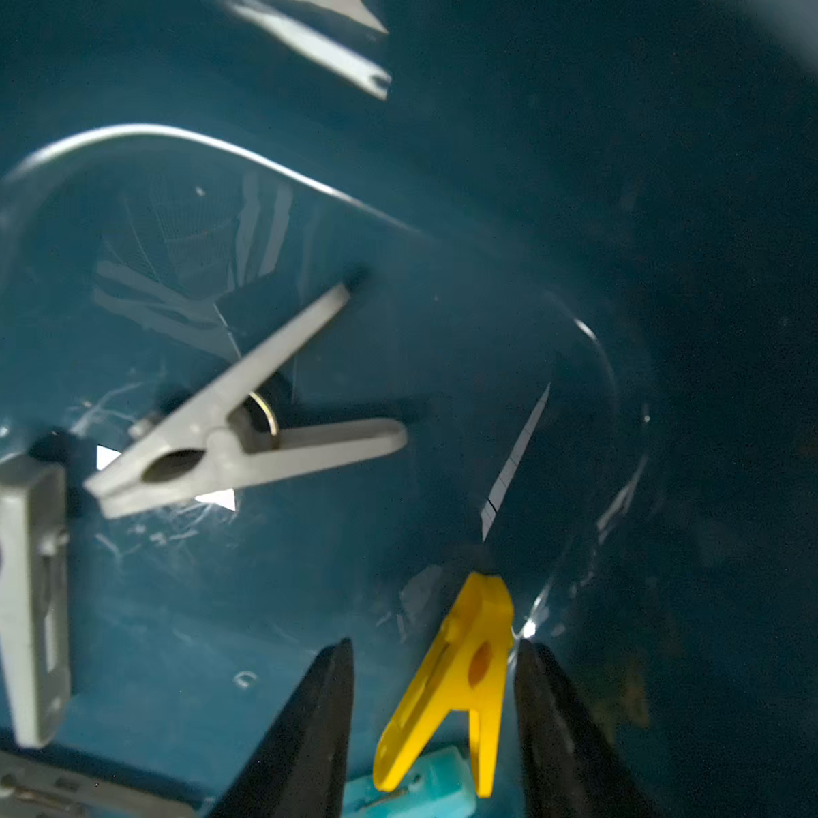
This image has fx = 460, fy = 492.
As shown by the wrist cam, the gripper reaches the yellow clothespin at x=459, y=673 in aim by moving down.
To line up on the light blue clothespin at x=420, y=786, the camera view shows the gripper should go down.
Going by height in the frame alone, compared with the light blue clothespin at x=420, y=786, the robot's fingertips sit higher.
